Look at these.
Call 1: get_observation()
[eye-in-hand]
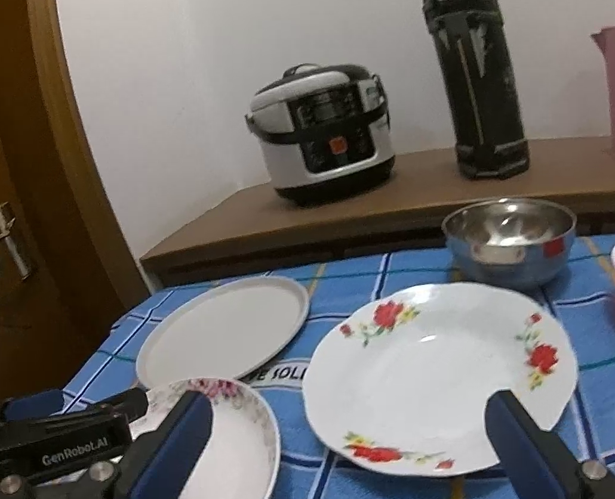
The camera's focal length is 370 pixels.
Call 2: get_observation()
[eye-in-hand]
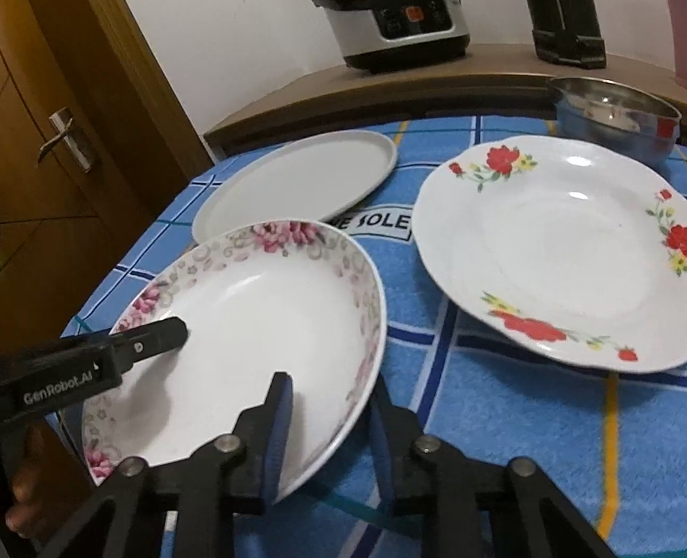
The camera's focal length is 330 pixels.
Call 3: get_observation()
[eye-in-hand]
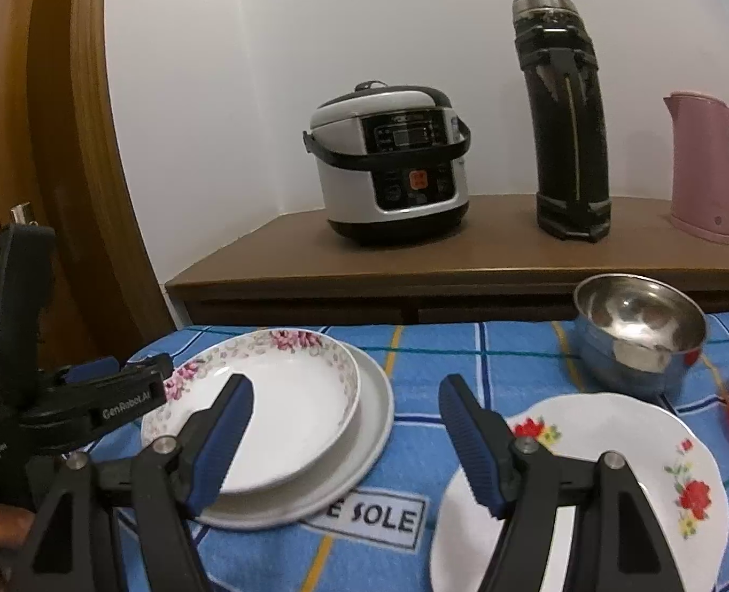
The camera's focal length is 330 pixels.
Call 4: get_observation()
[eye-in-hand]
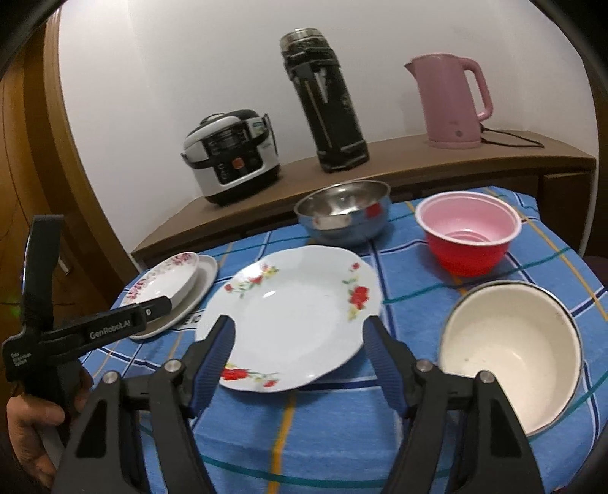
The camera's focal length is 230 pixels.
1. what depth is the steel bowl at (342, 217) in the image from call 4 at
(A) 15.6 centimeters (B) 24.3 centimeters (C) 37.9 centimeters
(B) 24.3 centimeters
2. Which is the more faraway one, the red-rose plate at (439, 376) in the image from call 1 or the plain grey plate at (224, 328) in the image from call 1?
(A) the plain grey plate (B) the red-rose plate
(A) the plain grey plate
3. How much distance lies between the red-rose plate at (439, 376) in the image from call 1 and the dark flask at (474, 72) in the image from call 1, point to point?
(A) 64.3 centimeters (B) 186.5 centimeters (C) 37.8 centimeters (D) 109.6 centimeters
(C) 37.8 centimeters
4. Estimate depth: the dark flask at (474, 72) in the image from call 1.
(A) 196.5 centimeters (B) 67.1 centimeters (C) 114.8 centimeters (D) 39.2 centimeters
(D) 39.2 centimeters
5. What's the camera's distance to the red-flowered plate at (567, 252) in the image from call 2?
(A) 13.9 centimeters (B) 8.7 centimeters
(A) 13.9 centimeters
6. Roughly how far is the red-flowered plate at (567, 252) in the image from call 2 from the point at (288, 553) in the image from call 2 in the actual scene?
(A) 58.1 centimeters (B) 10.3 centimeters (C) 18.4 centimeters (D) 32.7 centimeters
(C) 18.4 centimeters
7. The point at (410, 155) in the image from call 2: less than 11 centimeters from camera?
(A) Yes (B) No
(B) No
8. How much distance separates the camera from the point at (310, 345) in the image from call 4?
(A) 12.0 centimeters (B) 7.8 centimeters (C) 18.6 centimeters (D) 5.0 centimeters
(C) 18.6 centimeters
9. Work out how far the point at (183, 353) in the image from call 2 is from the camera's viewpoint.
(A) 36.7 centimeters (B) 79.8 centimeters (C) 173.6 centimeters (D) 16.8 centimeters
(D) 16.8 centimeters
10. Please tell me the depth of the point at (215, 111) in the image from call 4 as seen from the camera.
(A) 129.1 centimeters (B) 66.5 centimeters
(B) 66.5 centimeters
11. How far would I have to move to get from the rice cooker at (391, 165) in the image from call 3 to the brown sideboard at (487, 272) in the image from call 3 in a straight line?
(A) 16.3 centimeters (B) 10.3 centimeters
(A) 16.3 centimeters
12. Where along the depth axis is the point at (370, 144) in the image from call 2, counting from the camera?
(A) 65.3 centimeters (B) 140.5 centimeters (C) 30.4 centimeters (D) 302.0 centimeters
(C) 30.4 centimeters
